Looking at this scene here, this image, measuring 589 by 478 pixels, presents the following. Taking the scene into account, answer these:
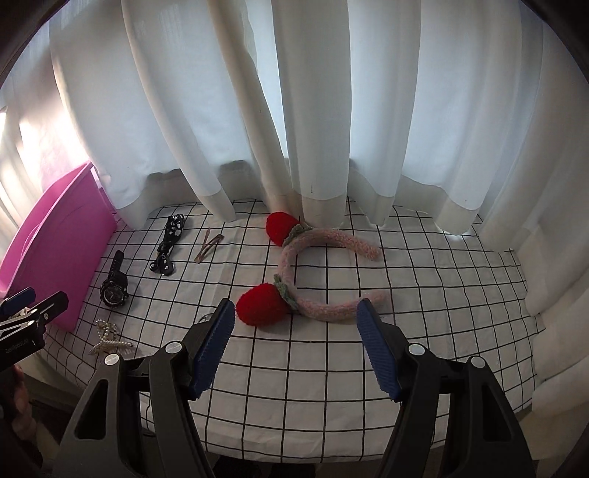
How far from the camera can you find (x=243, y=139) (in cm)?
35.6

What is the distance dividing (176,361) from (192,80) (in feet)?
1.300

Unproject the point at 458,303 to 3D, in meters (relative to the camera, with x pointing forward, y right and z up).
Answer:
(0.281, 0.256, -0.085)

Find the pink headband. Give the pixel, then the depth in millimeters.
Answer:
(317,272), 338 millimeters

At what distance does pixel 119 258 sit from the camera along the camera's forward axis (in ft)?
1.205

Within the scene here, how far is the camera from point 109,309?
0.302 meters

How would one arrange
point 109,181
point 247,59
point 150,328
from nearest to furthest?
1. point 247,59
2. point 150,328
3. point 109,181

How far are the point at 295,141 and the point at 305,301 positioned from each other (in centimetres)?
20.8

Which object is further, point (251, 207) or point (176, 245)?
point (251, 207)

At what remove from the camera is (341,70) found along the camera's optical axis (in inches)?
7.97

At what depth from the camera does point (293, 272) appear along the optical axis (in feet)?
1.116

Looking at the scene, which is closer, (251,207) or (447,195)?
(447,195)

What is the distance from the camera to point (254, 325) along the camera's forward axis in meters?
0.289

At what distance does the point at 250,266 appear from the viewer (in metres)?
0.352

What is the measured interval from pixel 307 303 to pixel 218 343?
195mm

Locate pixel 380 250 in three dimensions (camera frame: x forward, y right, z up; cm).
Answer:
(35.6, 14.1, -0.2)

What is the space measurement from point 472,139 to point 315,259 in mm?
327

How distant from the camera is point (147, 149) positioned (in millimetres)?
371

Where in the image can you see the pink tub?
[59,243]
